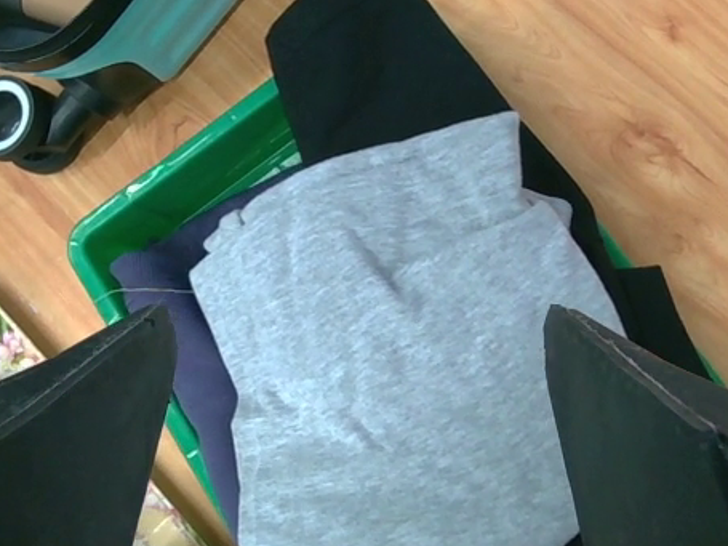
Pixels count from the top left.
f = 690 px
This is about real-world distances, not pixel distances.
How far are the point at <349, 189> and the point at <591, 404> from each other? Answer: 8.4 in.
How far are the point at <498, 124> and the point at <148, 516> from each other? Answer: 12.6 in.
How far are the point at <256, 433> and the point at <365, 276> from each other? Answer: 3.8 in.
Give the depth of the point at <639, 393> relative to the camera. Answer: 3.9 in.
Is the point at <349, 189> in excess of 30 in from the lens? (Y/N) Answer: N.
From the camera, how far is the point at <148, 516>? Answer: 17.0 in.
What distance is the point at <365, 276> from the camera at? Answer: 11.9 in.
